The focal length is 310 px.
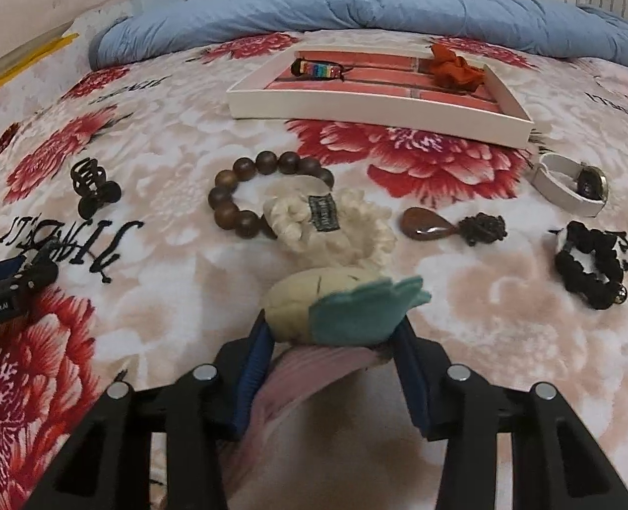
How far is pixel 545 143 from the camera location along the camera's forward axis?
262 millimetres

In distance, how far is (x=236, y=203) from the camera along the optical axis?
0.228m

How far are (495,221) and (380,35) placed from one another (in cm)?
66.1

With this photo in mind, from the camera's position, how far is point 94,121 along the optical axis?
399 millimetres

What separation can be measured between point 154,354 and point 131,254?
0.089 metres

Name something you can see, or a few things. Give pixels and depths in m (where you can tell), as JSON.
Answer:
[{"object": "black scrunchie", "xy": [590, 264], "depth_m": 0.154}, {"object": "cream pineapple hair tie", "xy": [330, 309]}, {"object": "brown bead bracelet", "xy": [255, 192]}, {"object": "blue duvet", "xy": [369, 16], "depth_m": 0.629}, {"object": "brown teardrop pendant", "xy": [429, 225], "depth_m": 0.190}, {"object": "rainbow bracelet", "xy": [322, 69]}]

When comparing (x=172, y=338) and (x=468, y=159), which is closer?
(x=172, y=338)

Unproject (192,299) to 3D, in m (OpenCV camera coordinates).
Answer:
(-0.073, 0.027, 0.172)

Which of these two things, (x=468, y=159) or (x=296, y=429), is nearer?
(x=296, y=429)

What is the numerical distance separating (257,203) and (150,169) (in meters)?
0.137

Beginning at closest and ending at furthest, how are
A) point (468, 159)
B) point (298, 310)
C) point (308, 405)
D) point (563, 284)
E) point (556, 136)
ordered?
point (298, 310) → point (308, 405) → point (563, 284) → point (468, 159) → point (556, 136)

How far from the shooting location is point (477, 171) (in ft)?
0.770

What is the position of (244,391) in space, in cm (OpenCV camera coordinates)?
(-1.9, 3.8, 7.8)

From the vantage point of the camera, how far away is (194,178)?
0.831 ft

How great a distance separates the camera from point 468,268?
0.561ft

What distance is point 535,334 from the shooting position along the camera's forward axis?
0.131 m

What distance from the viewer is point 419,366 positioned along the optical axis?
81mm

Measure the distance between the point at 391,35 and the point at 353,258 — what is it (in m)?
0.724
